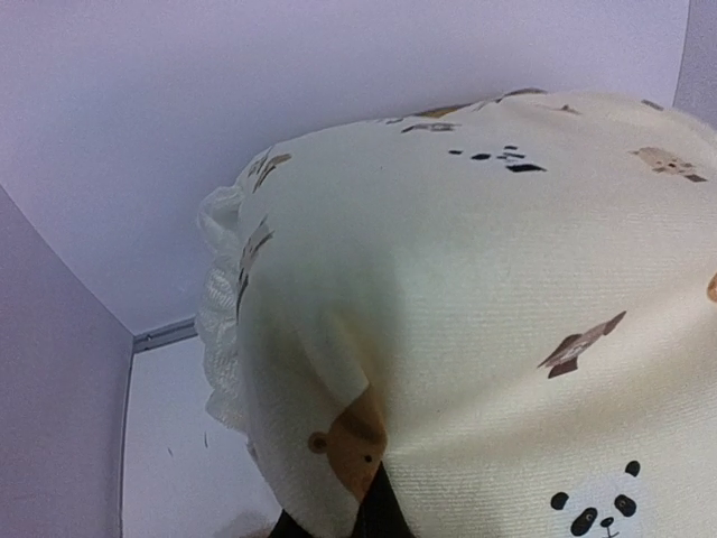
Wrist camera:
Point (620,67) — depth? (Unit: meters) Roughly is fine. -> roughly 0.46 meters
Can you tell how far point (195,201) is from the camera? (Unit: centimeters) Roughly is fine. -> roughly 50 centimeters
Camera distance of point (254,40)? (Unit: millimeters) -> roughly 370 millimeters
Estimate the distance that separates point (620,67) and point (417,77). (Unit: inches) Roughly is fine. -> roughly 15 inches
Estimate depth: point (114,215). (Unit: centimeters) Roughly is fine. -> roughly 48 centimeters
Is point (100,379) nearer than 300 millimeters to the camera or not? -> no
